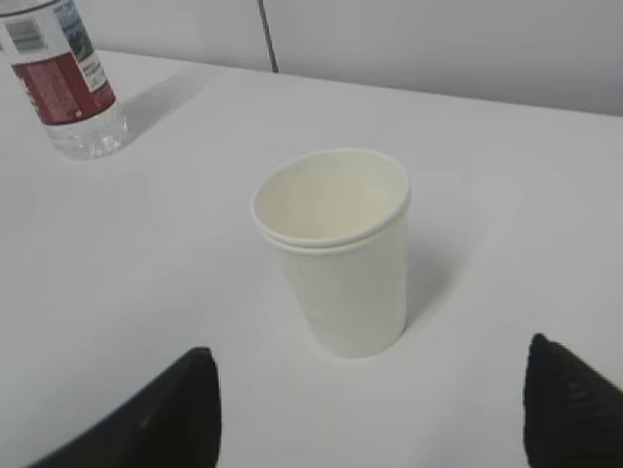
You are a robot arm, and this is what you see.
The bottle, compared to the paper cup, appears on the left side in the image.
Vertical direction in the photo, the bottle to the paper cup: down.
